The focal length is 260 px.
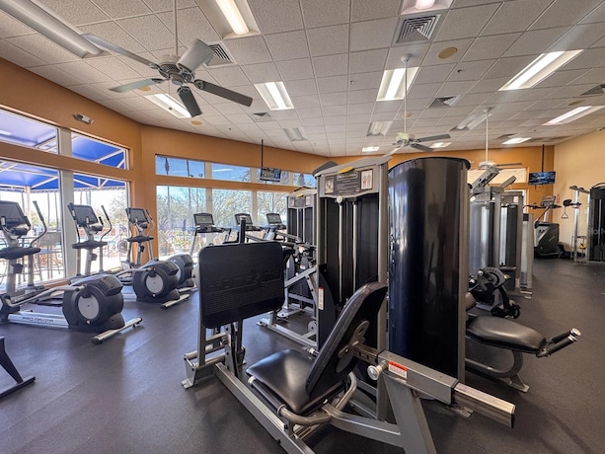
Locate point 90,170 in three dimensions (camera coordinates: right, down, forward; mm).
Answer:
(-4170, -1112, 5043)

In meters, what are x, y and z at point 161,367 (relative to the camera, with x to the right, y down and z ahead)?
(-1.27, 1.27, 2.29)

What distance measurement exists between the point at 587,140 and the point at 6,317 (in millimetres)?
13438

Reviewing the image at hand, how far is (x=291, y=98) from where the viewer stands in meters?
5.00

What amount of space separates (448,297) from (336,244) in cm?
88

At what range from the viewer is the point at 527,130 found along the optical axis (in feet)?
23.7

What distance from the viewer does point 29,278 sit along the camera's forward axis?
3741mm

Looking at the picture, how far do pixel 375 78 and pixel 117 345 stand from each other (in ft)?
16.6

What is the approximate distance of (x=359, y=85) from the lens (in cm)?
448

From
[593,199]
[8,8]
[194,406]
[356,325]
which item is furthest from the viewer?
[593,199]

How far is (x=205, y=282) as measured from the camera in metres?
1.66

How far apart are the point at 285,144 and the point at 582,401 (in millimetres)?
7990

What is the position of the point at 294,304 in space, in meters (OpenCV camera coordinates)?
(-0.12, 1.16, 3.82)

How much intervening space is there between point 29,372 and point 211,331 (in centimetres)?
152

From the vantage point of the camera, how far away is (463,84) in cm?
453

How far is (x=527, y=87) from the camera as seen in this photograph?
4.68 metres

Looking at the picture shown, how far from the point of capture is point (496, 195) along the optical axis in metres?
4.05

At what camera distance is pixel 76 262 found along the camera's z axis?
191 inches

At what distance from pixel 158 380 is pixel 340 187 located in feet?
7.09

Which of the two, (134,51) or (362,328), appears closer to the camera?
(362,328)

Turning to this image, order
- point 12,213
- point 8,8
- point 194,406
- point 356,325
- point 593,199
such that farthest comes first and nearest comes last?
1. point 593,199
2. point 12,213
3. point 8,8
4. point 194,406
5. point 356,325

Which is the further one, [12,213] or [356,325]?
[12,213]

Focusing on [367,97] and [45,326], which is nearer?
[45,326]
